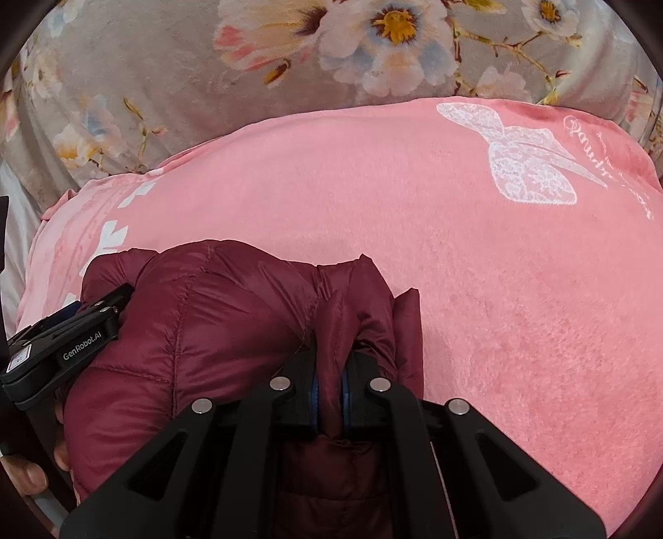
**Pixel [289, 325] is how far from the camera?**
The depth is 115 millimetres.

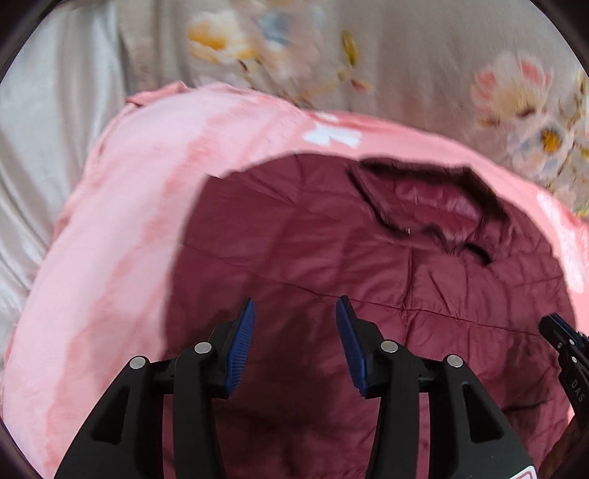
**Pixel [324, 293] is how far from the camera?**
The depth is 180 millimetres.

